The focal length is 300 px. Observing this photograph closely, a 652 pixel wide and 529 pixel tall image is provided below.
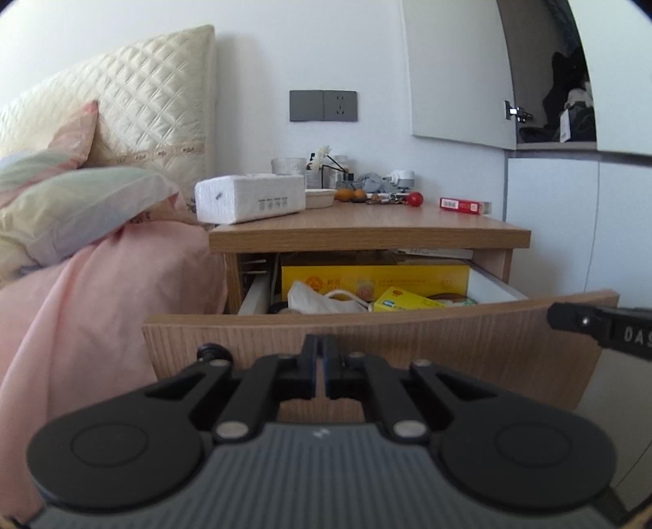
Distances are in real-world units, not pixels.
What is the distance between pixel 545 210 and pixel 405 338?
0.725 meters

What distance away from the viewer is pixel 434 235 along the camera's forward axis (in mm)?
317

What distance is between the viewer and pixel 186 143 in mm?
550

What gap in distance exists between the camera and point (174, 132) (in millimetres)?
535

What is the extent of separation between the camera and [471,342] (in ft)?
0.489

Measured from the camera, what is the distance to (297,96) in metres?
0.658

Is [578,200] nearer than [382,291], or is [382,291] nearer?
[382,291]

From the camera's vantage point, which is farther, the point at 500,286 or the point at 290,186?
the point at 290,186

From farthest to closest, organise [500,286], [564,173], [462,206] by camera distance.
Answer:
[564,173] → [462,206] → [500,286]

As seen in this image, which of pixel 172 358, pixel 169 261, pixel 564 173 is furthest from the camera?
pixel 564 173

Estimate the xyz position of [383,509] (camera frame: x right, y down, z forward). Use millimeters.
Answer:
(10, 39, 37)

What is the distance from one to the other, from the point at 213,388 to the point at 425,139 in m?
0.802

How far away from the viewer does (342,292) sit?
363mm

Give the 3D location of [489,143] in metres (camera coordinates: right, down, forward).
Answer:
(0.469, -0.361, 0.703)

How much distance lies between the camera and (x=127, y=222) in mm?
393

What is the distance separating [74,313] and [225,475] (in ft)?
0.788

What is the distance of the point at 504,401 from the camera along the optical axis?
64 millimetres

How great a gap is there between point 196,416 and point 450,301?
0.365 m

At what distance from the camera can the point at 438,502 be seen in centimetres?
3.6

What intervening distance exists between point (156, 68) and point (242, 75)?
8.85 inches

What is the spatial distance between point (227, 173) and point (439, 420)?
74.1 cm

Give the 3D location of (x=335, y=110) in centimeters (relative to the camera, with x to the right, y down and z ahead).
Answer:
(2.9, -40.0, 67.7)

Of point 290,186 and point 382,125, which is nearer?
point 290,186
